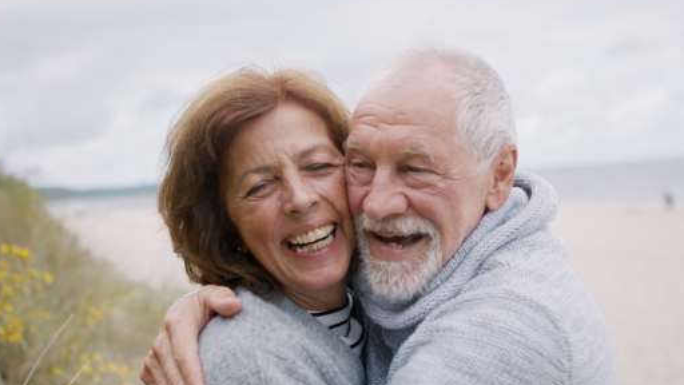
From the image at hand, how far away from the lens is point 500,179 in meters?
2.48

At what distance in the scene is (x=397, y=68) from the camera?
245 cm

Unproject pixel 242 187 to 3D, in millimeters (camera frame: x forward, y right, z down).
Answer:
(2477, -389, -19)

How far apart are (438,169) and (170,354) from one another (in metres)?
1.16

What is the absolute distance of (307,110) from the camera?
8.43 ft

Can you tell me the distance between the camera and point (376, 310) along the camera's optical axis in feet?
8.03

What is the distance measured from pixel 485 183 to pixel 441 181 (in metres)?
0.19

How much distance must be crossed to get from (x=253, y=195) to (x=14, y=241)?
19.9 feet

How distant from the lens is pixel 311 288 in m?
2.46

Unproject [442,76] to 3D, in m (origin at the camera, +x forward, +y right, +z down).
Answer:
(2.36, 0.38, -0.44)

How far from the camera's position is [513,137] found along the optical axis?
2.53 meters

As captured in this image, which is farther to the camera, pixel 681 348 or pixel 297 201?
pixel 681 348

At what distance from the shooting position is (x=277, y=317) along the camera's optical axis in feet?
7.18

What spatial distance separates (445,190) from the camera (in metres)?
2.37

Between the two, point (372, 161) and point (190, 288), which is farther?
point (190, 288)

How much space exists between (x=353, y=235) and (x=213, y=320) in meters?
0.69

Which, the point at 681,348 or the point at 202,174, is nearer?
the point at 202,174

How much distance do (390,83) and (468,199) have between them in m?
0.55

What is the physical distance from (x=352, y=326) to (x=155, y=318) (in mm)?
5101

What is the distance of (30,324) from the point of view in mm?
4664

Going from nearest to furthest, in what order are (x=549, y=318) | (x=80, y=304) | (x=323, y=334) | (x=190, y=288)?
(x=549, y=318) < (x=323, y=334) < (x=80, y=304) < (x=190, y=288)

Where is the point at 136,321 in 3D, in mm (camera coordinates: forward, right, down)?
(7033, -2260, 1422)

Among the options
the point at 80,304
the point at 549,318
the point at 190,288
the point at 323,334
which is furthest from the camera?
the point at 190,288
